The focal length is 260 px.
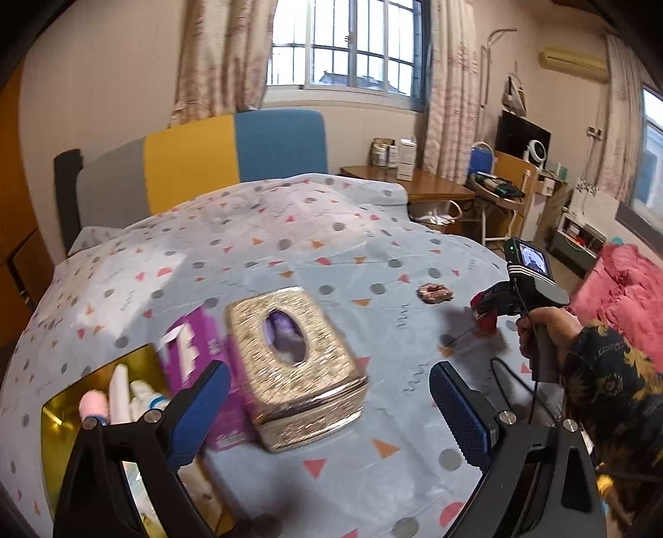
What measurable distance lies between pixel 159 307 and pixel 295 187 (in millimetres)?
584

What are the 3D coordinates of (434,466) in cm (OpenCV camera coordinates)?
(12.7, 21.2, 23.2)

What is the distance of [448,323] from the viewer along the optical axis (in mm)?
429

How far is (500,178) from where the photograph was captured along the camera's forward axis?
145.6cm

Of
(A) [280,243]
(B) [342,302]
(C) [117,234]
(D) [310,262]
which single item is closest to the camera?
(B) [342,302]

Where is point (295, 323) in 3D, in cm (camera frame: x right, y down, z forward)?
(-3.8, 3.8, 28.6)

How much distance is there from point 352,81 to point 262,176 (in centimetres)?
90.5

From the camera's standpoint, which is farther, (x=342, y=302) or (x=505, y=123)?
(x=505, y=123)

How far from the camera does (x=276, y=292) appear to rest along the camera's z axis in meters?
0.331

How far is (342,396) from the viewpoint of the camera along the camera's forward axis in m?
0.228

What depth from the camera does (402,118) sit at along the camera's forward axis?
4.208ft

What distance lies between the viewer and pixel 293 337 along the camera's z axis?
272 mm

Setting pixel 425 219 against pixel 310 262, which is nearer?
pixel 310 262

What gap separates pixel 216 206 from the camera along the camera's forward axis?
0.806 m

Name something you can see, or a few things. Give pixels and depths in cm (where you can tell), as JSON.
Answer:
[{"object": "cluttered wooden desk", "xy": [419, 186], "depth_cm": 106.5}, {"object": "padded headboard", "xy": [199, 160], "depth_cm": 79.9}, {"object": "bed", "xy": [290, 257], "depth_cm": 58.6}, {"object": "pink quilt", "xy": [629, 289]}, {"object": "wall air conditioner", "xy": [574, 66]}, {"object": "curtained barred window", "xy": [343, 45]}]

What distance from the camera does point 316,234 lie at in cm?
62.3

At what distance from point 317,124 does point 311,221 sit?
0.609 metres

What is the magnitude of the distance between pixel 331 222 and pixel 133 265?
0.531 meters
